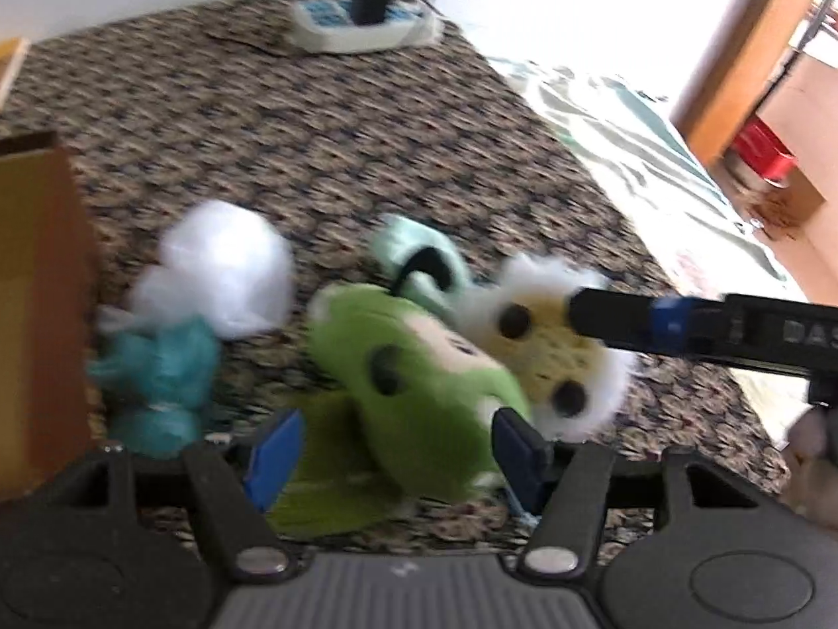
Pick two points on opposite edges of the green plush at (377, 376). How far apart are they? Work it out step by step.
Actual size ~ 11.5 cm
Edge pixels: (353, 284), (409, 499)
Size in the image = sqrt((409 - 353)**2 + (499 - 284)**2) = 222 px
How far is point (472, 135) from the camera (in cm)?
45.2
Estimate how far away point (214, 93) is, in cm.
42.7
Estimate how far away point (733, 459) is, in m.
0.295
